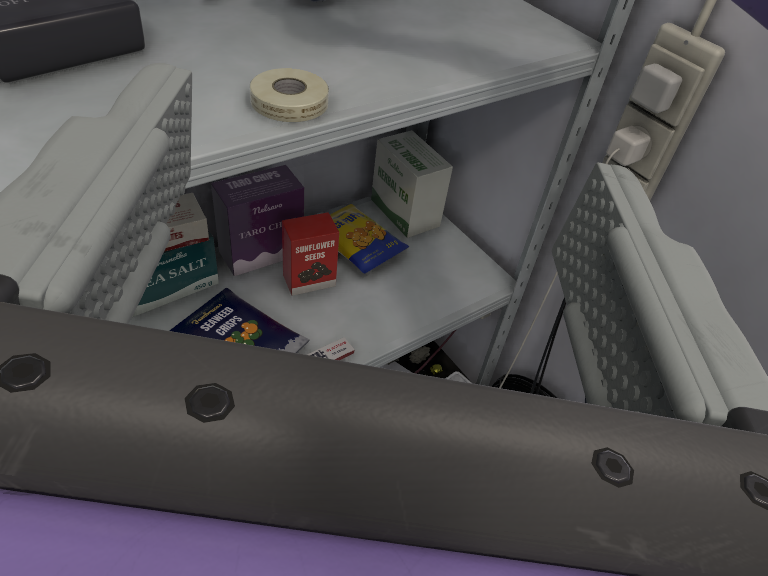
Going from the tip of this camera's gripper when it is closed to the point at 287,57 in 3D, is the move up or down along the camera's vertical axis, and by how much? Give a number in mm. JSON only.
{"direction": "up", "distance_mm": 263}

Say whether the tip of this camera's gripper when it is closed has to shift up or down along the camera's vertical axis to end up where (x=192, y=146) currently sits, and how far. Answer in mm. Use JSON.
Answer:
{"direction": "up", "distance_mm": 114}

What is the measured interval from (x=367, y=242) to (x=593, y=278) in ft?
3.655

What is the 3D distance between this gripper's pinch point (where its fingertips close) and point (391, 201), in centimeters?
119.2

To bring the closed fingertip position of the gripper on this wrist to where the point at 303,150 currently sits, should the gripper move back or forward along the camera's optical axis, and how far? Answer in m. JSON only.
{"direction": "forward", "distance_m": 0.535}

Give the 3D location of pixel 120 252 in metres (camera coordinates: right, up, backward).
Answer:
(-0.047, 0.006, -0.109)

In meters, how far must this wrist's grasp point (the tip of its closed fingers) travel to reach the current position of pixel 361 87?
0.632

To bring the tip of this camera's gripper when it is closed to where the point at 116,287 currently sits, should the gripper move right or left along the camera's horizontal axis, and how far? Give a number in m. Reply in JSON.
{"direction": "left", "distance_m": 0.049}

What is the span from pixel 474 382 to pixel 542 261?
18.86 inches

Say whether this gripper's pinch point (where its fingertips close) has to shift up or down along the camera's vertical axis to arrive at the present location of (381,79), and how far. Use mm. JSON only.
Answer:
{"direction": "up", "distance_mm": 230}

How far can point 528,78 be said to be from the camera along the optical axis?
0.832m

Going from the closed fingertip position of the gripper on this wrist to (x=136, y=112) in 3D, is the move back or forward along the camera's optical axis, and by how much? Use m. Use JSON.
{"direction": "back", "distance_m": 0.034}

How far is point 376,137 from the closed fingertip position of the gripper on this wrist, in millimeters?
1235

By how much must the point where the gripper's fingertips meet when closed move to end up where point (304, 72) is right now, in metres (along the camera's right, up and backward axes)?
(-0.094, 0.221, -0.565)

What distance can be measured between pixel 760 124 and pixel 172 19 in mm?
783

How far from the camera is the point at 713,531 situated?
0.208 feet

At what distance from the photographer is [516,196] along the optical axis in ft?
3.991

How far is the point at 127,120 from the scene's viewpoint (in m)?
0.113

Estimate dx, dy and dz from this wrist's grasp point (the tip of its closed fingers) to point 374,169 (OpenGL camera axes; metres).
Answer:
(-0.022, 0.231, -1.199)

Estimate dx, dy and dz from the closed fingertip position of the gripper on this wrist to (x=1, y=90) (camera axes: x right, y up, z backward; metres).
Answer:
(-0.411, 0.182, -0.509)
